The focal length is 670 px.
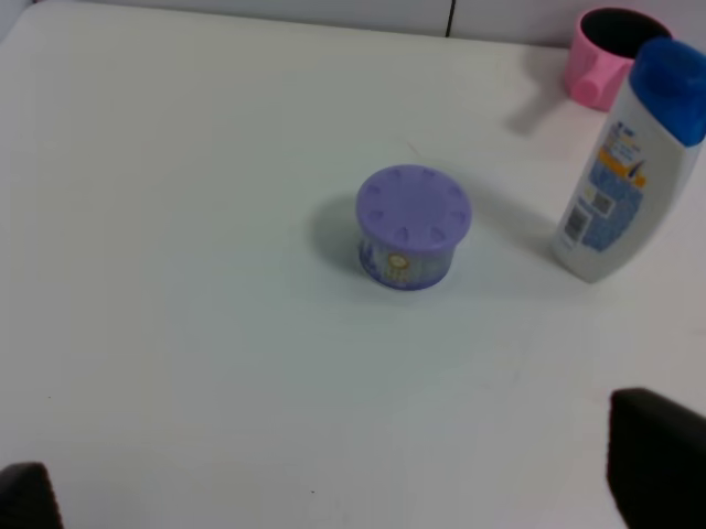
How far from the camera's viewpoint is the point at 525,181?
0.473m

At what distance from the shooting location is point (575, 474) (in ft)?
1.105

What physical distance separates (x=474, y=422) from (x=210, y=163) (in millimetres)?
250

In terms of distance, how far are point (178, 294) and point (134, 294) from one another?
0.025 m

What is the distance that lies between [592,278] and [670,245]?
0.225 ft

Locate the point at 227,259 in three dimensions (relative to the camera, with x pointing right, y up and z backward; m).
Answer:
(-0.080, 0.006, -0.409)

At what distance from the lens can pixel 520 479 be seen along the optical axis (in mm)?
332

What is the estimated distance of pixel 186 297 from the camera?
38.9cm

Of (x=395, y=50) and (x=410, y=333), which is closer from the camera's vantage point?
(x=410, y=333)

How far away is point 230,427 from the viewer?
0.339 meters

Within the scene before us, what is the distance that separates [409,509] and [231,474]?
87 millimetres

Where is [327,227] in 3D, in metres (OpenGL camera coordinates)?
(-0.020, 0.028, -0.432)

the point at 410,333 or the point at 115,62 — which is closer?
the point at 410,333

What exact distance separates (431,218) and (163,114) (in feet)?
0.768

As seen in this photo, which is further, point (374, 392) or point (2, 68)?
point (2, 68)

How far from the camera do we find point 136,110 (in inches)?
19.42

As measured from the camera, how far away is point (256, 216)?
17.08 inches

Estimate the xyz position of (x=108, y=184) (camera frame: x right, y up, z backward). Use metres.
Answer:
(-0.165, 0.057, -0.445)

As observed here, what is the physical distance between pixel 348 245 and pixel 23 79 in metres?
0.290

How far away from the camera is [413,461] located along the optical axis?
13.13 inches

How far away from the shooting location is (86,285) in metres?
0.391
